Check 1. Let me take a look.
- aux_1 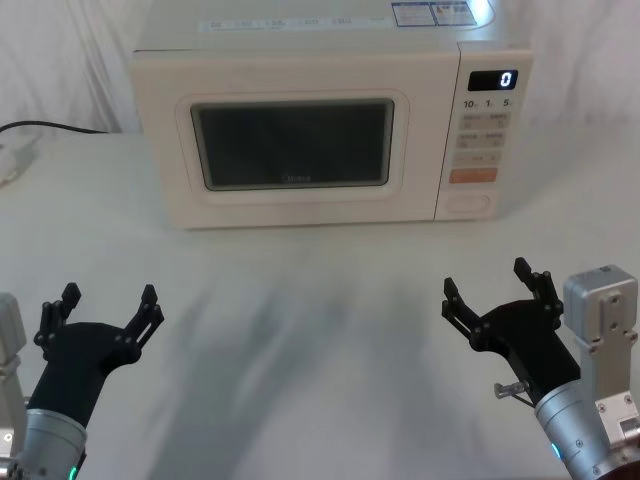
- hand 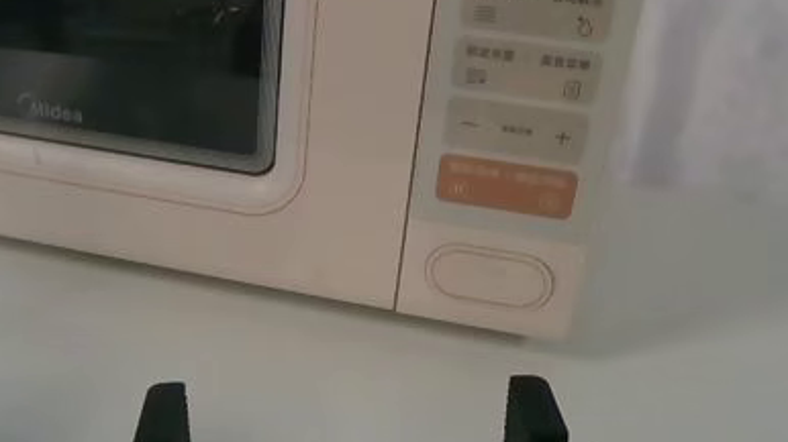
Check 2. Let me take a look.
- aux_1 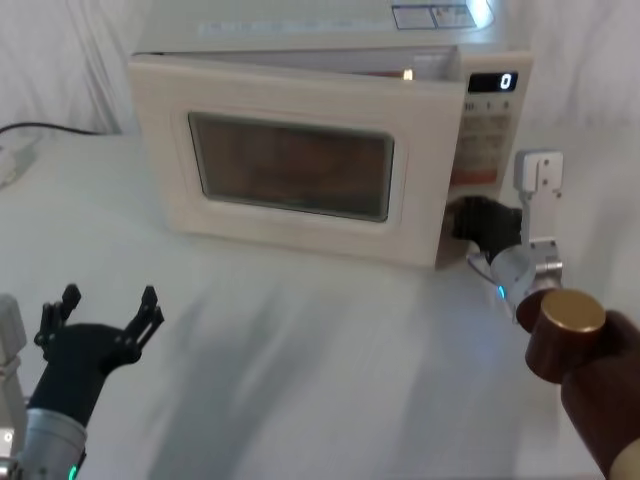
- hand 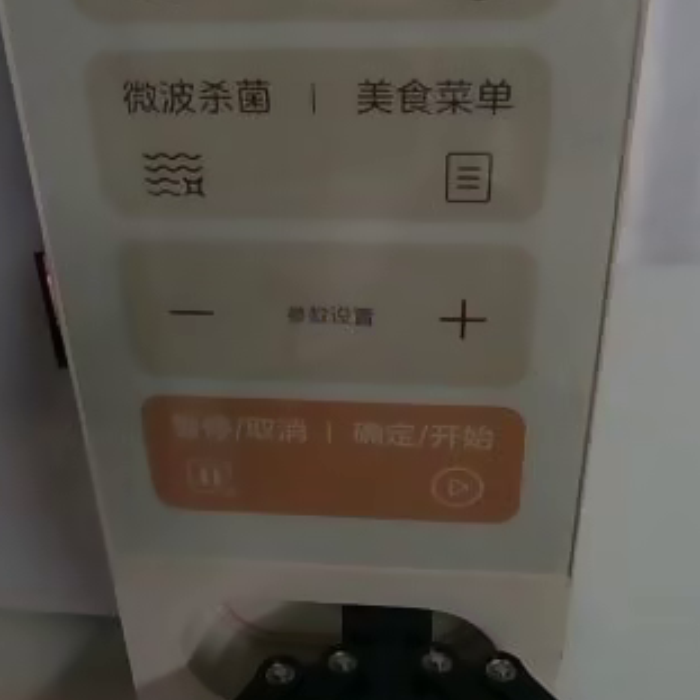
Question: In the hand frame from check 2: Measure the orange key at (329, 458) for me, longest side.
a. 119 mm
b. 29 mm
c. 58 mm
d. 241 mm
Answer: c

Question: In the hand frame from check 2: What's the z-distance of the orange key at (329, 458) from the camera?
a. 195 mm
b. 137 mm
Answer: b

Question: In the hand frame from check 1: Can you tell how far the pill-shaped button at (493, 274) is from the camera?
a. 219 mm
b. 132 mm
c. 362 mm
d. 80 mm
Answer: c

